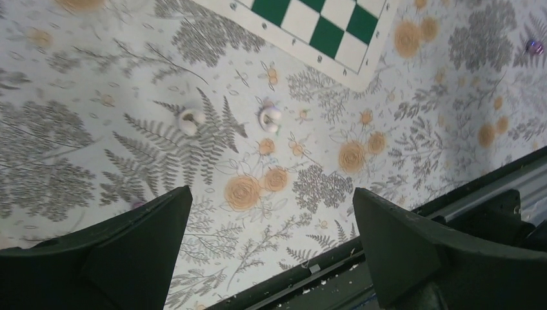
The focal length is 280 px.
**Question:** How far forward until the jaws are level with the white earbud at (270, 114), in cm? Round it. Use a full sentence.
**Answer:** For the fingertips to be even with the white earbud at (270, 114), the arm must advance 15 cm.

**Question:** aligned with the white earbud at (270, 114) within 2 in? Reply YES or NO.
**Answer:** NO

